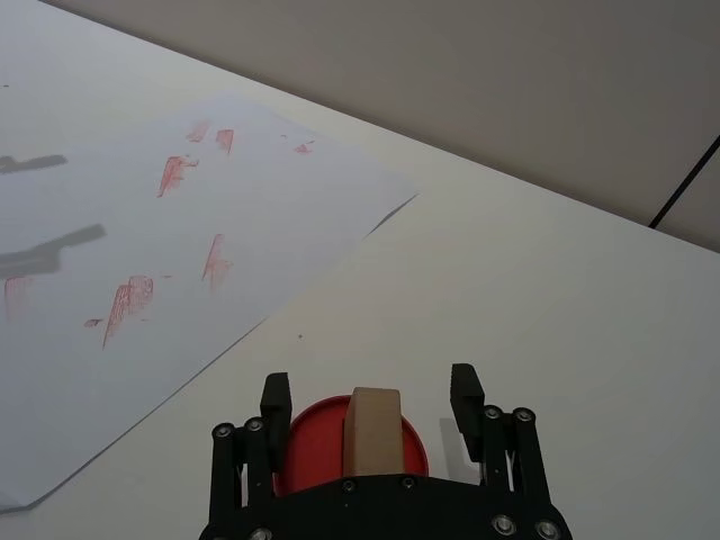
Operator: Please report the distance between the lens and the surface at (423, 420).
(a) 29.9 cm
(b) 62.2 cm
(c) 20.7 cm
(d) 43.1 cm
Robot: c
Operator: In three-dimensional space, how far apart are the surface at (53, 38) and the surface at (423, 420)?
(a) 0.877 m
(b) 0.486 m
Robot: b
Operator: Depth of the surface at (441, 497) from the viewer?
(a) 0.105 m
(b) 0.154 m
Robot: a
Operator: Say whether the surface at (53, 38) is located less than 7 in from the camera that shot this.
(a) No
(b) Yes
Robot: a
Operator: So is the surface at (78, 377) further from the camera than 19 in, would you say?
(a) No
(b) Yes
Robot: a
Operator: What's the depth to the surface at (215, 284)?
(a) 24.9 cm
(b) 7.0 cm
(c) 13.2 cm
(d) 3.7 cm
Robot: a
